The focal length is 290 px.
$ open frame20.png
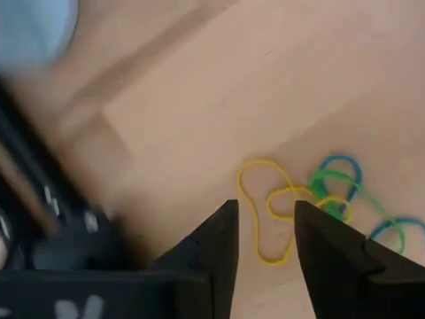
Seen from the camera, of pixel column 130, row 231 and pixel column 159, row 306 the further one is pixel column 130, row 231.
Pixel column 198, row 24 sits 0.19 meters from the camera.
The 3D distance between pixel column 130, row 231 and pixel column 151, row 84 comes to 0.12 meters.
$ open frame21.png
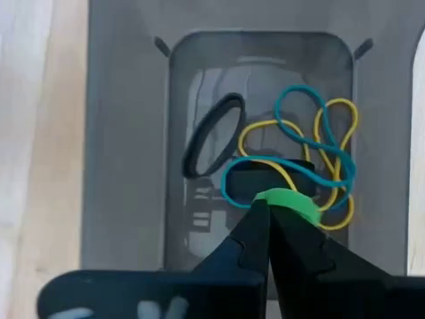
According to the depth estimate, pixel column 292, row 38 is 0.18 meters from the camera.
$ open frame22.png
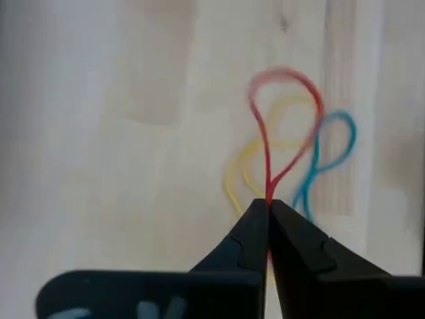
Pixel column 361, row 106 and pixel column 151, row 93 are 0.15 meters apart.
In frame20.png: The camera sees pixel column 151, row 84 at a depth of 0.21 meters.
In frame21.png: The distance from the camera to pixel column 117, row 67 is 0.20 meters.
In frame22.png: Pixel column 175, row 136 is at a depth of 0.19 meters.
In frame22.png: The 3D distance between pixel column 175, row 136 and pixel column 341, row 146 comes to 0.11 meters.
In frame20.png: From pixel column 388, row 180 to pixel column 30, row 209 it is 0.27 meters.
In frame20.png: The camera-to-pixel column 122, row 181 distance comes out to 0.23 meters.
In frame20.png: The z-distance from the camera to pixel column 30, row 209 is 0.24 meters.
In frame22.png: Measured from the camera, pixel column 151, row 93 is 0.19 meters away.
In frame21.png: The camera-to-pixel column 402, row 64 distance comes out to 0.17 meters.
